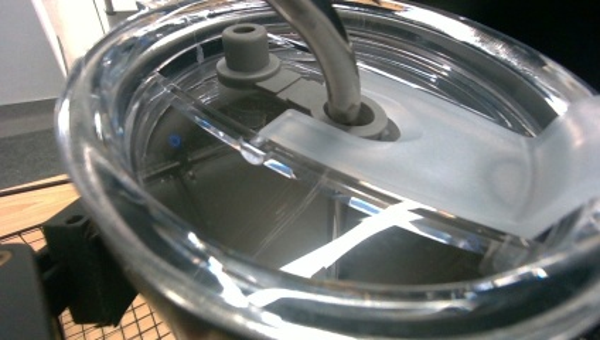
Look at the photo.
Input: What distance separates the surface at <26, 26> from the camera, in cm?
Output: 125.3 centimetres.
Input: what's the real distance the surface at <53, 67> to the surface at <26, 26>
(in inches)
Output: 6.9 inches.
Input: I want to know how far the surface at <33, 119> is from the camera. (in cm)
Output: 133.6 centimetres.
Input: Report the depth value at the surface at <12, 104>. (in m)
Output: 1.388 metres.
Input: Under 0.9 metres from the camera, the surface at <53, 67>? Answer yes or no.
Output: No.
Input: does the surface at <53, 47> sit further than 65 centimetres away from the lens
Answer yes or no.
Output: Yes.
